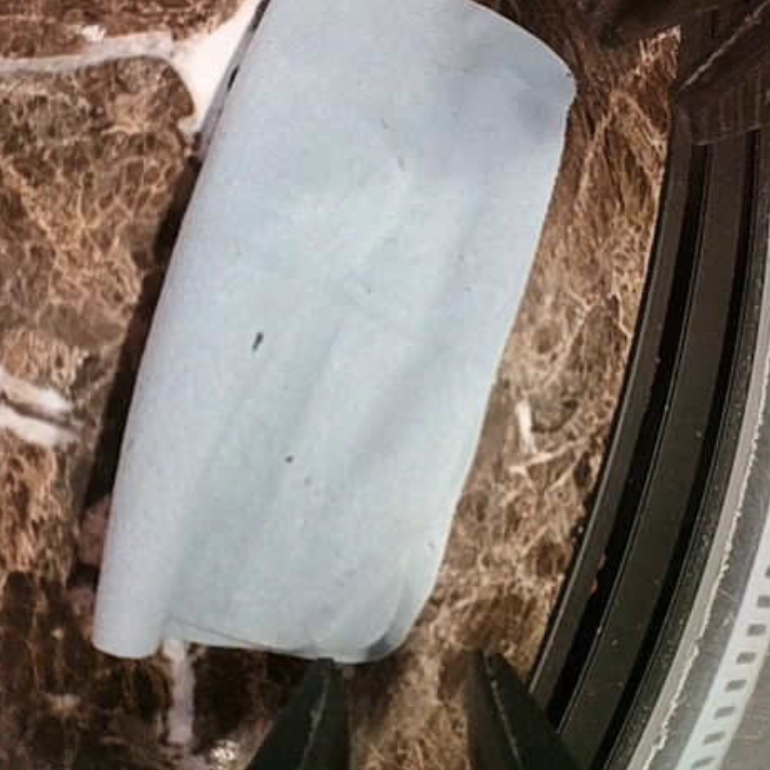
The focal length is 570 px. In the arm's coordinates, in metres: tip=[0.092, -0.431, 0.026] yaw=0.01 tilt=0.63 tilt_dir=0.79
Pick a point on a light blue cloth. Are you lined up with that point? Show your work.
Light blue cloth: pixel (356, 246)
Going straight down, the gripper lands at: (381, 652)
Offset right in the image ≈ -0.005 m
Offset up in the image ≈ 0.077 m
Image right, in the arm's axes = (cos(yaw), sin(yaw)) = (cos(0.01), sin(0.01)) = (1.000, 0.010)
Image up, in the arm's axes = (-sin(yaw), cos(yaw)) = (-0.010, 1.000)
Move = offset right × image right + offset up × image up = -0.005 × (1.000, 0.010) + 0.077 × (-0.010, 1.000) = (-0.006, 0.077) m
New position = tip + move = (0.092, -0.431) + (-0.006, 0.077) = (0.086, -0.354) m
Distance to move = √((-0.006)² + 0.077²) = 0.077 m
Lined up (within 0.02 m)? 0.077 ≥ 0.02, so no
